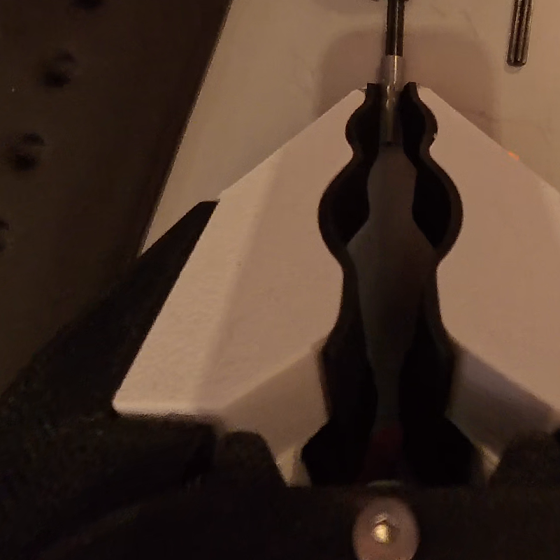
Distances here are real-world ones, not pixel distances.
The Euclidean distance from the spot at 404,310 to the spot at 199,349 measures 3 inches.
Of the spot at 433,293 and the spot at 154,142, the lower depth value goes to the spot at 433,293.
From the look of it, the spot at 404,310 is 6 inches from the camera.
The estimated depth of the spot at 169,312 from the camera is 3 inches.
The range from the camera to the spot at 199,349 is 3 inches.
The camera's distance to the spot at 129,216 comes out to 6 inches.
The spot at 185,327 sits 3 inches from the camera.
